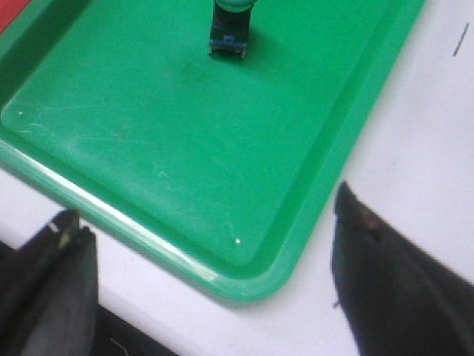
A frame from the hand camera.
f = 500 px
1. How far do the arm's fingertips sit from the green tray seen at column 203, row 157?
25.2 centimetres.
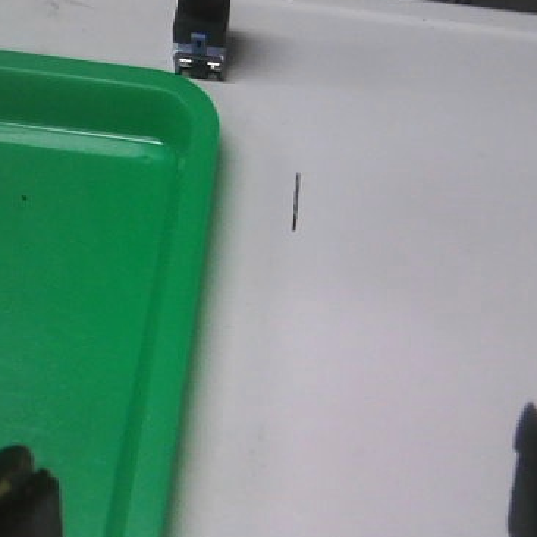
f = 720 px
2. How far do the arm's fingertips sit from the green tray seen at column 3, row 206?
28.9 centimetres.
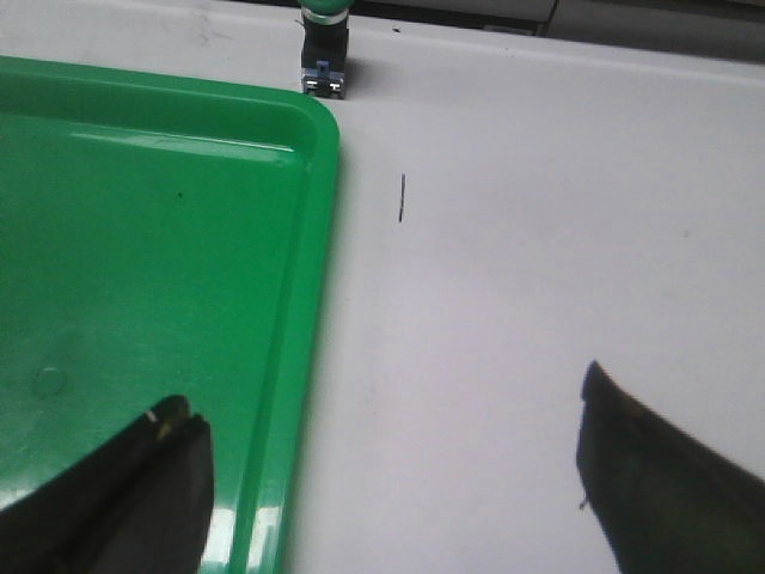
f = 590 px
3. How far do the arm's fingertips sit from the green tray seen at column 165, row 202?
28.8 centimetres.
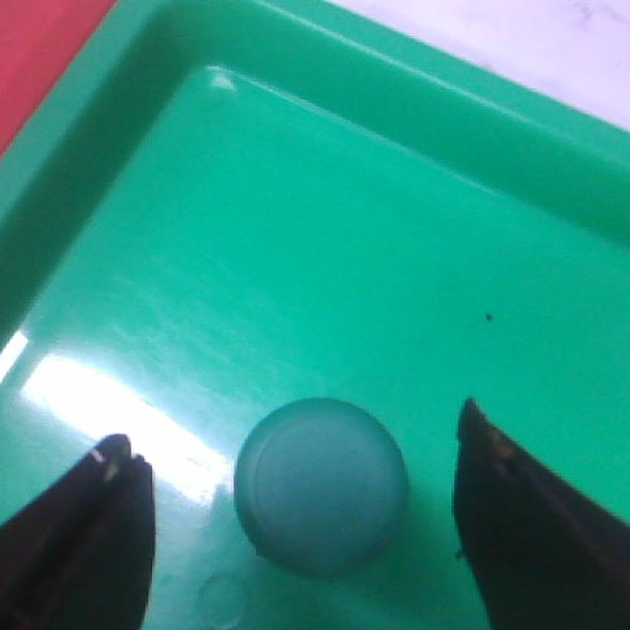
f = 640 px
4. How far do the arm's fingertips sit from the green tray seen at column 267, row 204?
15.0 centimetres.
